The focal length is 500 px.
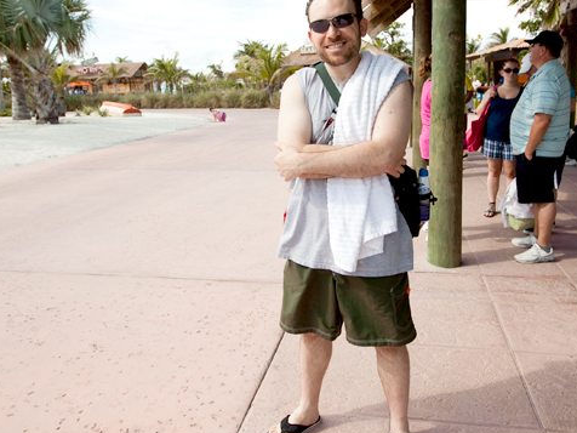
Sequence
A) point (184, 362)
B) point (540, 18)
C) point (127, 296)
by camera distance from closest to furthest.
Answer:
point (184, 362) < point (127, 296) < point (540, 18)

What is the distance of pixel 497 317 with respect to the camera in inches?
118

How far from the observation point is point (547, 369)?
2431 millimetres

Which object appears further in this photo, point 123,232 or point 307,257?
point 123,232

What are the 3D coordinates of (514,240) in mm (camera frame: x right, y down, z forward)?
(2042, 220, 4323)

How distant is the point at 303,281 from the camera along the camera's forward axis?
189 centimetres

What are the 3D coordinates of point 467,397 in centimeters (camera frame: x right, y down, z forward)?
(84, 84, 228)

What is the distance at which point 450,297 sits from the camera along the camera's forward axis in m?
3.31

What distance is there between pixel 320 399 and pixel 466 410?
2.18 ft

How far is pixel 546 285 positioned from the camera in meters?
3.43

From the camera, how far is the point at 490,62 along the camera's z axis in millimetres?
18877

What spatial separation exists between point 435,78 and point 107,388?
282 cm

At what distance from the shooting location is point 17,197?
23.3 feet

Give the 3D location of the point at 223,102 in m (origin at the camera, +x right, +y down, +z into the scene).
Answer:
(-5.39, -9.85, 44.58)

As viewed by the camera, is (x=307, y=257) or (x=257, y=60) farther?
(x=257, y=60)

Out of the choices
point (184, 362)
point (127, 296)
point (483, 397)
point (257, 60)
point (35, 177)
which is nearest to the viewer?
point (483, 397)

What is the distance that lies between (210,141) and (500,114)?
10.1m

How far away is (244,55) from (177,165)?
46.7 meters

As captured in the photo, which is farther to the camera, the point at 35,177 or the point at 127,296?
the point at 35,177

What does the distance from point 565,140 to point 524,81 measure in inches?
77.9

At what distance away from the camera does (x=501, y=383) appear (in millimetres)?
2353

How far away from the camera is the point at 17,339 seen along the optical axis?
317 cm

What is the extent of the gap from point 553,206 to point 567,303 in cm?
100
